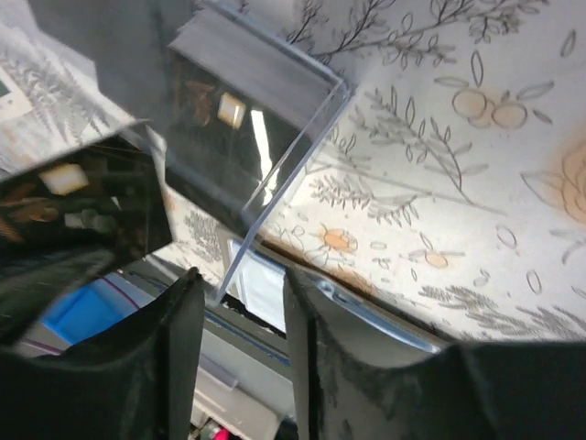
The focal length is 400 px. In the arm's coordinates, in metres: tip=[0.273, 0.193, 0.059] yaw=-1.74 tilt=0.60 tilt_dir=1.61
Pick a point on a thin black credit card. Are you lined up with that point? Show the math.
Thin black credit card: pixel (86, 196)
Going straight down, the gripper lands at: (314, 178)
Offset right in the picture ≈ -0.051 m
Offset up in the picture ≈ 0.031 m (as if seen from straight overhead; perspective puts the point's pixel below the landing spot)
Picture right, in the arm's axes = (cos(yaw), sin(yaw)) = (cos(-1.74), sin(-1.74)) = (-0.168, -0.986)
Picture up, in the arm's axes = (-sin(yaw), cos(yaw)) = (0.986, -0.168)
Move = offset right × picture right + offset up × picture up = -0.051 × (-0.168, -0.986) + 0.031 × (0.986, -0.168) = (0.039, 0.045) m
Target = tip + move = (0.273, 0.193) + (0.039, 0.045) = (0.312, 0.238) m
Distance to move = √(0.039² + 0.045²) = 0.060 m
Lined up (within 0.02 m)? 0.060 ≥ 0.02, so no
